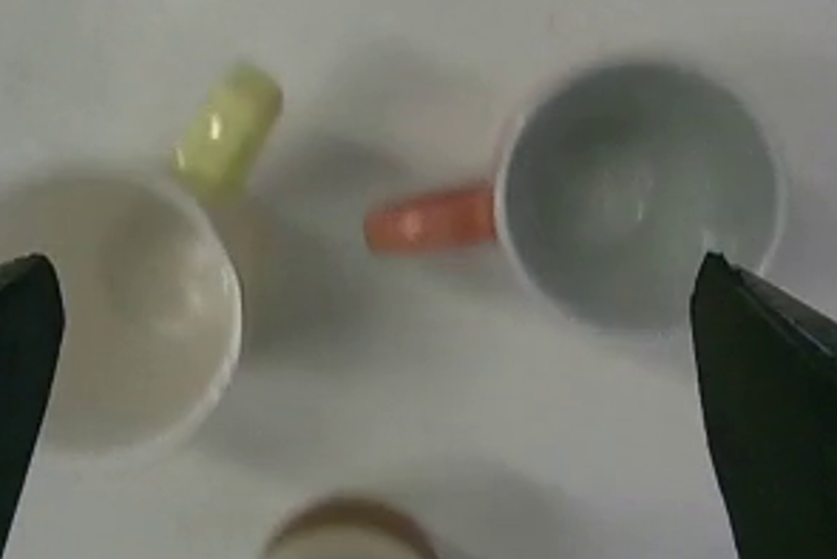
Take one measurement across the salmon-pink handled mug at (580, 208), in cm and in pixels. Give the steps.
Real span ≈ 7.5 cm
Endpoints: (519, 120), (666, 332)
Span in pixels = √((666 - 519)² + (332 - 120)²) = 258 px
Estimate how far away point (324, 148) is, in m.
0.405
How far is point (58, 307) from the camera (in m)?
0.152
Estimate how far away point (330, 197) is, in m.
0.405
